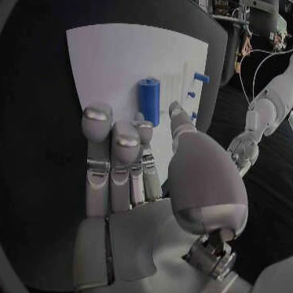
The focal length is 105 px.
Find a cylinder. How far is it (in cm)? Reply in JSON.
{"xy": [148, 96], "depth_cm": 14.6}
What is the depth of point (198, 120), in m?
0.508
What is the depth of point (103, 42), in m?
0.091
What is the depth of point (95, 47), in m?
0.087
